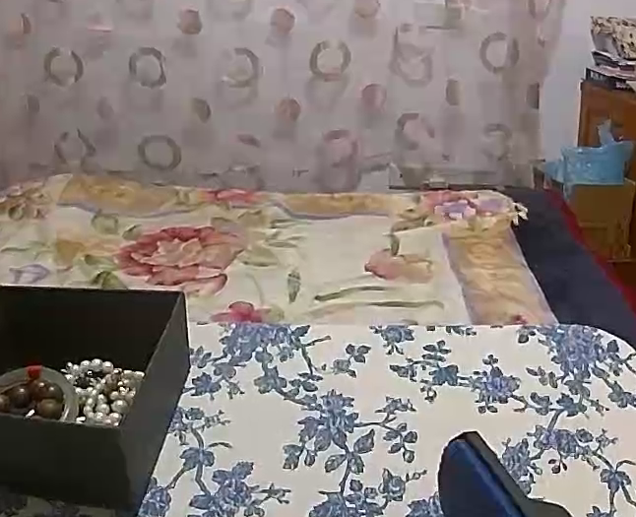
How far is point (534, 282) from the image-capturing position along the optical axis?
3.695 feet

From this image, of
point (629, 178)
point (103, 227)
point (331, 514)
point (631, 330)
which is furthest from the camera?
point (629, 178)

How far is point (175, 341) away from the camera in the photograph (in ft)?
1.103

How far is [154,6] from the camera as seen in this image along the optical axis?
1967mm

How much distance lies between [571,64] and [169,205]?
1.619 meters

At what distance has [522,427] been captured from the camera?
1.090 ft

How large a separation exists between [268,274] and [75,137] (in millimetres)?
1376

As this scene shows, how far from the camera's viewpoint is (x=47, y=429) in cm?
24.6

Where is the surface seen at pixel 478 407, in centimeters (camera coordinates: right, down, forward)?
(9.9, 8.7, 35.0)

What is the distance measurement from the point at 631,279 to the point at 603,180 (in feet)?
1.063

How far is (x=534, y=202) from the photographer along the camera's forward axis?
4.861 ft

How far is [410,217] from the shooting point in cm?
140.5

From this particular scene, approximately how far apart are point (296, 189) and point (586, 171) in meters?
1.053

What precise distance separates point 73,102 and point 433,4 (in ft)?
4.496

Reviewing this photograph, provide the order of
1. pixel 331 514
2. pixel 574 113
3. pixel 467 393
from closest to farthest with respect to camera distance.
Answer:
1. pixel 331 514
2. pixel 467 393
3. pixel 574 113

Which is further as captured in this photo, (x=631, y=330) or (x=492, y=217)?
(x=492, y=217)

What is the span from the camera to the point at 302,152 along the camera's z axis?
2.206 metres

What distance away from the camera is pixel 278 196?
1.519 m

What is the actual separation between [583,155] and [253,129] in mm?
1156

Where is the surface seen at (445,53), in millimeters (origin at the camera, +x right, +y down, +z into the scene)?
(477, -721, 2058)

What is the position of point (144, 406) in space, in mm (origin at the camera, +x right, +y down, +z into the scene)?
(-83, 72, 279)

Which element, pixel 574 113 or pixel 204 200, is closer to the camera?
pixel 204 200

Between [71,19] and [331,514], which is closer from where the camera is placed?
[331,514]
